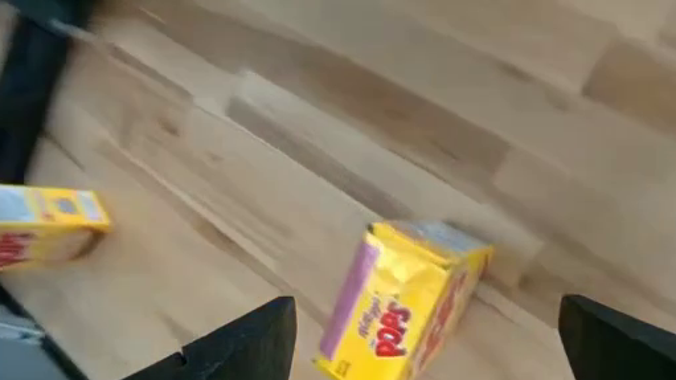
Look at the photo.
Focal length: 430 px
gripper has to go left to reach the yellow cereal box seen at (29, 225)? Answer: Yes.
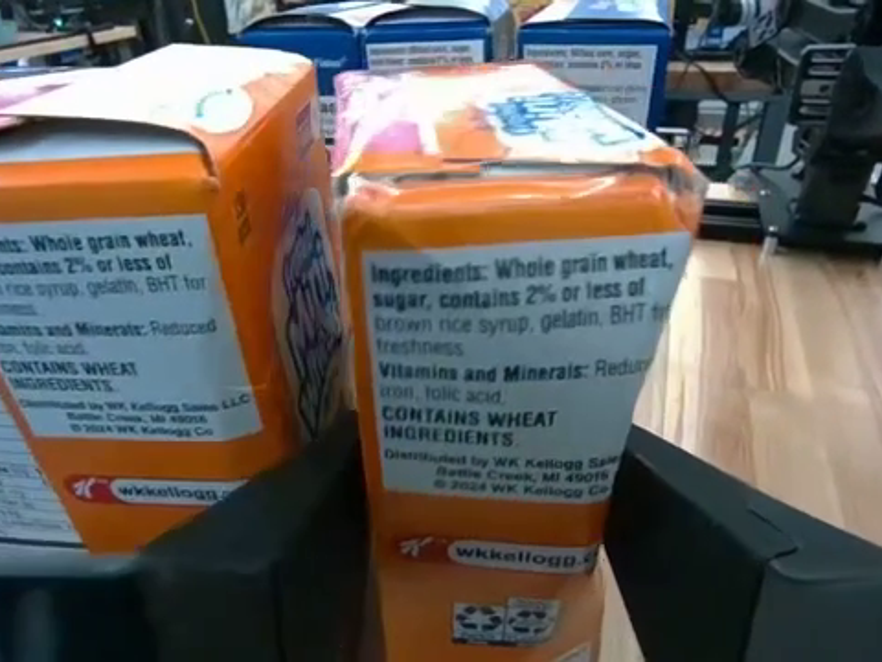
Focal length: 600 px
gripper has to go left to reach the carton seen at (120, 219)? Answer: Yes.
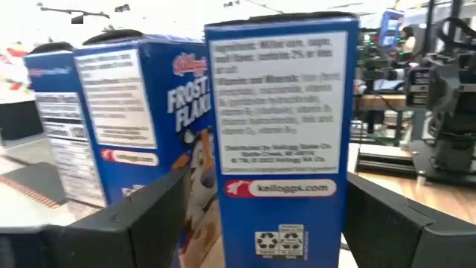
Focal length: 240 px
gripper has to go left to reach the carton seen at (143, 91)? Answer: Yes.
